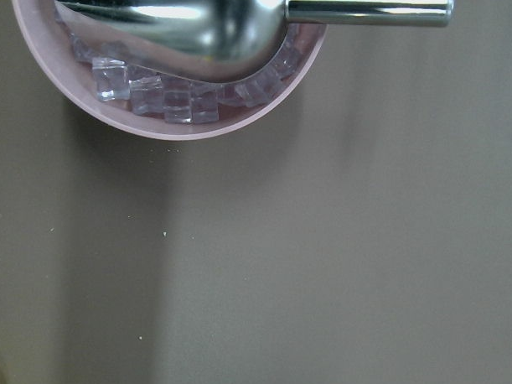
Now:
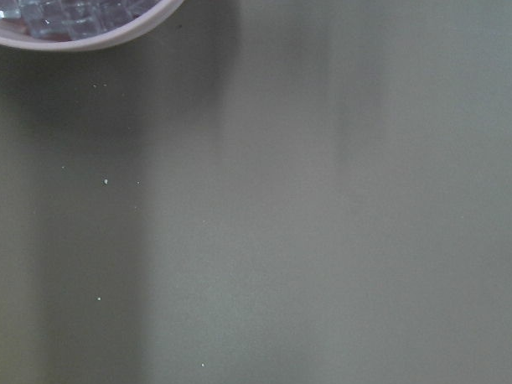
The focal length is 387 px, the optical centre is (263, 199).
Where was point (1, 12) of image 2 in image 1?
[111, 92]
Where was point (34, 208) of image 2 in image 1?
[96, 249]
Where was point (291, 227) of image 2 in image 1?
[322, 294]
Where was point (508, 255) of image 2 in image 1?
[510, 341]
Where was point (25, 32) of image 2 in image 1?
[127, 108]
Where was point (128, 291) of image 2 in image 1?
[168, 334]
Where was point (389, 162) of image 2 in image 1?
[415, 247]
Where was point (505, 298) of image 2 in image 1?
[504, 380]
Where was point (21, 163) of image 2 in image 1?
[92, 208]
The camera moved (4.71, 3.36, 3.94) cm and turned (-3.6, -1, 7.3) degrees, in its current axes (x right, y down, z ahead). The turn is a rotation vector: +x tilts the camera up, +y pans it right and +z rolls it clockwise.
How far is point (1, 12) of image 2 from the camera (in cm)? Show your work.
Same point in image 1: (111, 92)
Lens distortion: small
Corrected for the turn = (111, 92) rotated by (3.6, 1, -7.3) degrees = (102, 86)
Shift in x = 102 - 1 = 101 px
Pixels from centre = 102 - 263 = -161 px
Depth = (focal length · move right - pixels from centre · move ahead) / shift = (387 · 4.71 - (-161) · 3.94) / 101 = (1822.77 - (-634.34)) / 101 = 2457.11 / 101 = 24.3 cm
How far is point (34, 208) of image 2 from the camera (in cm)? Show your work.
Same point in image 1: (96, 249)
Lens distortion: small
Corrected for the turn = (96, 249) rotated by (3.6, 1, -7.3) degrees = (111, 244)
Shift in x = 111 - 34 = 77 px
Pixels from centre = 111 - 263 = -152 px
Depth = (focal length · move right - pixels from centre · move ahead) / shift = (387 · 4.71 - (-152) · 3.94) / 77 = (1822.77 - (-598.88)) / 77 = 2421.65 / 77 = 31.5 cm
